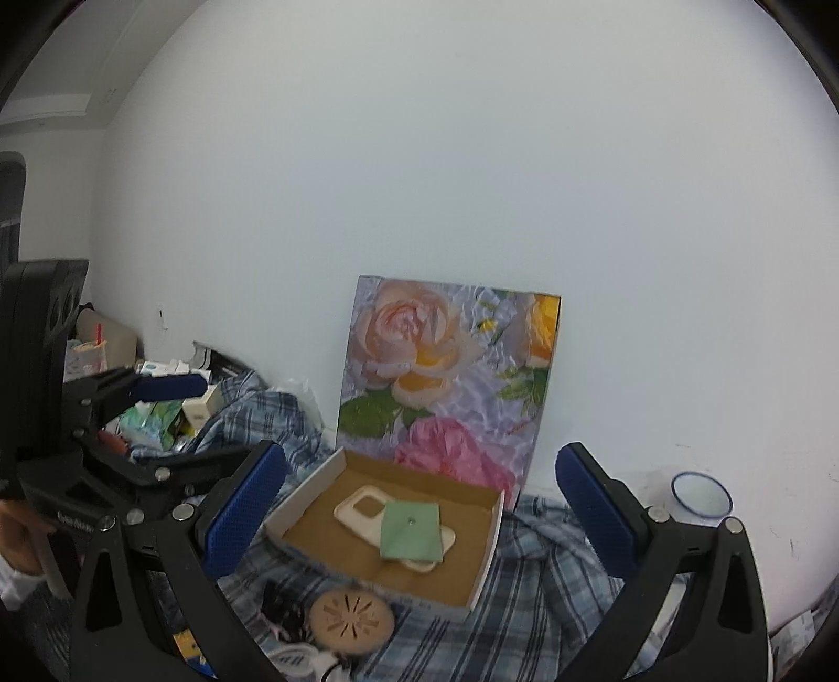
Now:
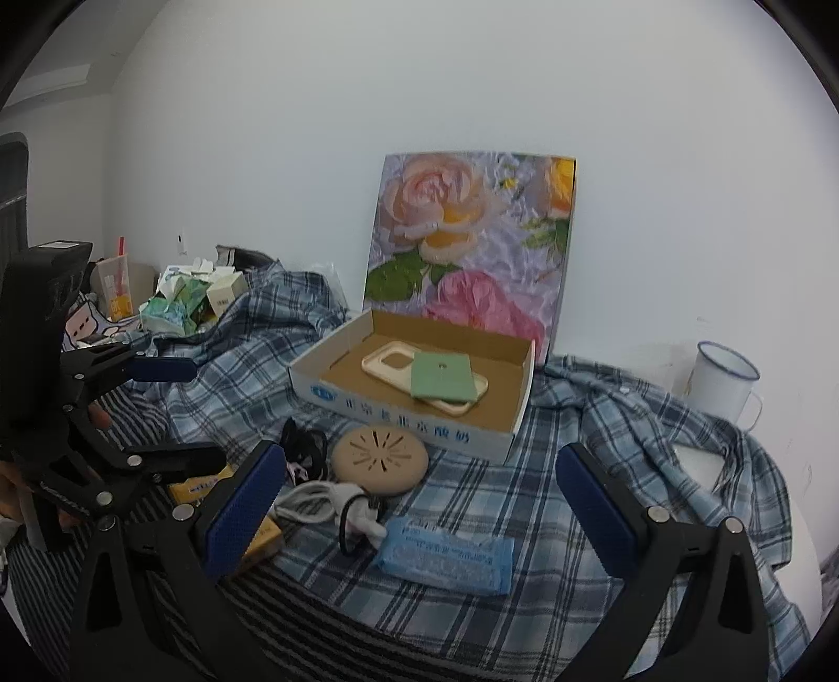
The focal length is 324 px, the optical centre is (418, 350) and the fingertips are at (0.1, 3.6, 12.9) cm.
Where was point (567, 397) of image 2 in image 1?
[531, 551]
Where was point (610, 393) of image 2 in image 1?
[573, 550]
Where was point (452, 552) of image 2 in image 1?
out of view
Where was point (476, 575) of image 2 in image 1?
out of view
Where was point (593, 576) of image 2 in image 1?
out of view
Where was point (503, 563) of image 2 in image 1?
out of view
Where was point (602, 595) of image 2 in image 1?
out of view
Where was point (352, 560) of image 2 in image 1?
out of view
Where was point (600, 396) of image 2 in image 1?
[563, 554]
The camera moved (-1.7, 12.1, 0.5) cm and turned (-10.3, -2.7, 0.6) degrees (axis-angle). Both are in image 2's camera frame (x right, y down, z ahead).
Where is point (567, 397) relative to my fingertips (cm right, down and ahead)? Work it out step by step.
Same point in image 1: (531, 551)
Lens distortion: too large to triangulate
Depth ≈ 33.3 cm
Right of the camera ≈ 16.7 cm
Down from the camera ≈ 5.2 cm
From the fingertips = (right, down, depth) - fingertips = (16.7, 5.2, 33.3) - (0.1, 3.6, 12.9) = (16.6, 1.6, 20.4) cm
Between the fingers? no
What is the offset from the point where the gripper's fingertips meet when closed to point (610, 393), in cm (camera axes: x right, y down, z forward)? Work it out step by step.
Same point in image 1: (573, 550)
Lens distortion: too large to triangulate
Depth ≈ 29.9 cm
Right of the camera ≈ 20.5 cm
Down from the camera ≈ 4.5 cm
From the fingertips = (right, down, depth) - fingertips = (20.5, 4.5, 29.9) - (0.1, 3.6, 12.9) = (20.4, 0.9, 17.0) cm
Between the fingers? no
